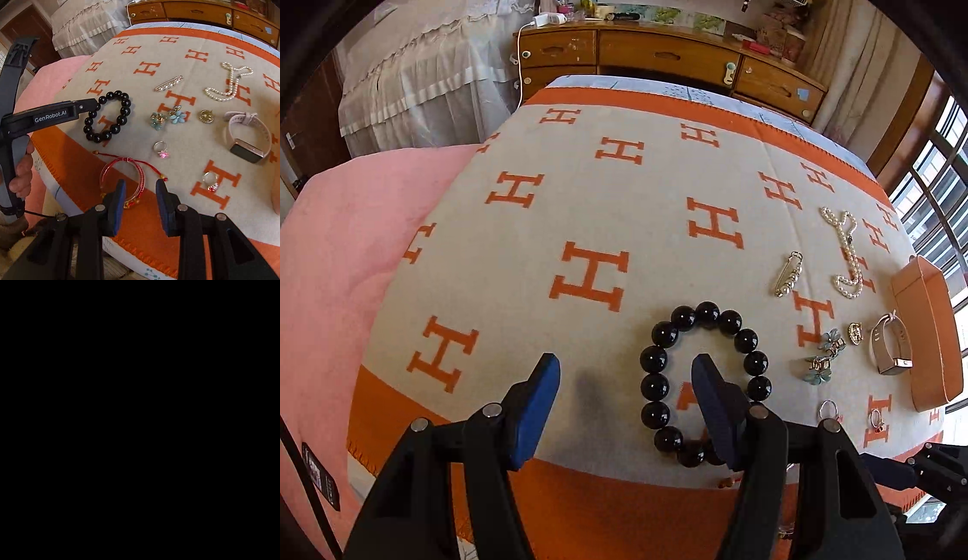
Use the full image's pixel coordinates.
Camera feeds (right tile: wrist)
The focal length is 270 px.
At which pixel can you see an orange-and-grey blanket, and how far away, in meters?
(607,207), 0.201 meters

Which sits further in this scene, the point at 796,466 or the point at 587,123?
the point at 587,123

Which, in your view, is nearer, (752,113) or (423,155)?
(752,113)

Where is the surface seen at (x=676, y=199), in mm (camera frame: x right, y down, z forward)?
(45, -77, 209)

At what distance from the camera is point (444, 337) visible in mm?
146

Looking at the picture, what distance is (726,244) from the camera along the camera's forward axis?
0.19 metres

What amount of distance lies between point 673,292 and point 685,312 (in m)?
0.02

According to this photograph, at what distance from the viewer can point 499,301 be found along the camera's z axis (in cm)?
16.0

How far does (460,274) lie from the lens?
168 mm

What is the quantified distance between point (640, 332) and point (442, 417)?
0.456 ft

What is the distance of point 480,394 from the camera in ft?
0.43

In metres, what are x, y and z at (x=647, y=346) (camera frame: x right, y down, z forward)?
(0.015, 0.031, 0.152)

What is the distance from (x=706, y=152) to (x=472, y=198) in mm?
242

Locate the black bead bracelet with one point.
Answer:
(655, 387)

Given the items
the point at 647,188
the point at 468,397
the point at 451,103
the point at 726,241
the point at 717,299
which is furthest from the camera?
the point at 451,103

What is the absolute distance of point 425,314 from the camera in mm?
152

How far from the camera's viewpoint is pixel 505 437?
67 mm

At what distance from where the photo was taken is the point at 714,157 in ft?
0.81

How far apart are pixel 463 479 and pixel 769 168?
1.294 ft
